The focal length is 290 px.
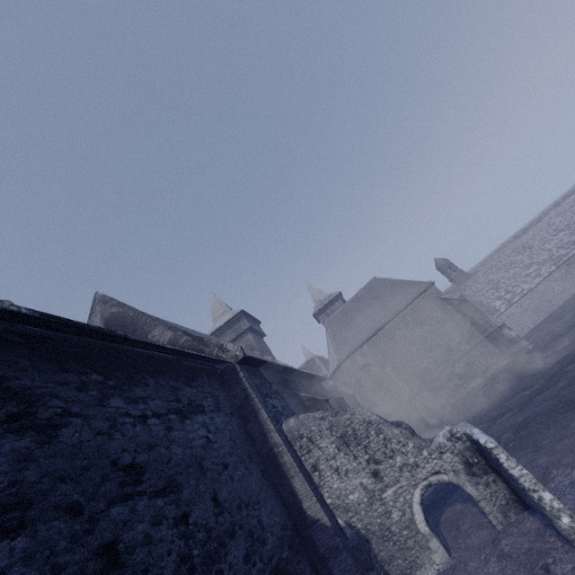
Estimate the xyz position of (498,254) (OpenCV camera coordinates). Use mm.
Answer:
(27755, -4320, 37875)

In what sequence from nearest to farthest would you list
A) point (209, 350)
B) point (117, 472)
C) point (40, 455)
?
point (40, 455) < point (117, 472) < point (209, 350)

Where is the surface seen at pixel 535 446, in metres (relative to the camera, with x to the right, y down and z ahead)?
(7.18, 4.62, 8.34)

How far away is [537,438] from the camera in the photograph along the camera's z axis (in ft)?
28.3

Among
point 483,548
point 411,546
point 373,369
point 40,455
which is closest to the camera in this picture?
point 40,455

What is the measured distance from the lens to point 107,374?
5281mm

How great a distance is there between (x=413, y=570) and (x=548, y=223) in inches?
1761

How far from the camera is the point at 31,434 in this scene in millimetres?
3559

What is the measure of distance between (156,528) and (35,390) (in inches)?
101

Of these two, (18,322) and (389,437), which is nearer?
(18,322)

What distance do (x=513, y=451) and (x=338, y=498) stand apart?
5932 millimetres

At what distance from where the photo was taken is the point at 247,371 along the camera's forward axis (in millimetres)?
9656

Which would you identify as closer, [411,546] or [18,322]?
[18,322]

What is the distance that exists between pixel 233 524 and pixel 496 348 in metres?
21.5

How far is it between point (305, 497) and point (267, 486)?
1.06 meters

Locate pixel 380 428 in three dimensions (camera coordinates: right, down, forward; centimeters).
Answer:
(250, 378, 772)

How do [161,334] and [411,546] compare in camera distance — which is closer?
[411,546]

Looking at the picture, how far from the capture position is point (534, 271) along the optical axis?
31703 mm

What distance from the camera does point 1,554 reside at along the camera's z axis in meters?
2.73

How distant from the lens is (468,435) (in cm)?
687

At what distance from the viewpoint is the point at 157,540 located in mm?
3945

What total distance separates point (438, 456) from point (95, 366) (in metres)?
7.97

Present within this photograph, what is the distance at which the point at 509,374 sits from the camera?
18609 mm
